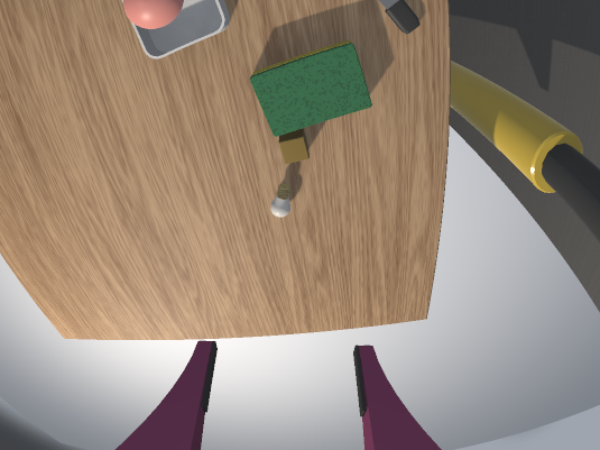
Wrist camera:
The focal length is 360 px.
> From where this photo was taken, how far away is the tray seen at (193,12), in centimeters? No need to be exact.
30 cm.
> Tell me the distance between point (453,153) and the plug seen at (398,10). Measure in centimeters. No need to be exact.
119 cm.
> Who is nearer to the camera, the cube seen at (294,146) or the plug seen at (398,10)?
The plug.
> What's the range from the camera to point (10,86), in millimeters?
324 mm.
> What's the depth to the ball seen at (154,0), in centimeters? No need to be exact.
24 cm.
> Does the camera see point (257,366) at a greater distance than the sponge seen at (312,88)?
Yes.
